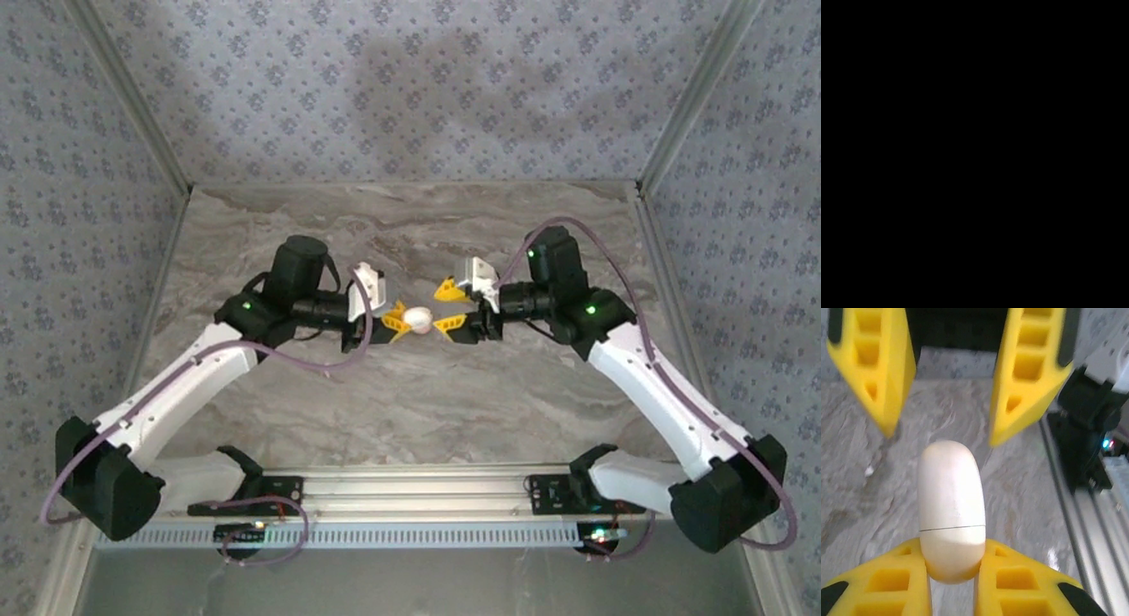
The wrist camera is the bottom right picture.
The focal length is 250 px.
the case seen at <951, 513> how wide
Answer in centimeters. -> Around 1.9 cm, I'd say.
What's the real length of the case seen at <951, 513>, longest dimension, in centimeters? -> around 4.3 cm
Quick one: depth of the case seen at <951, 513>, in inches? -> Depth: 2.7 in.
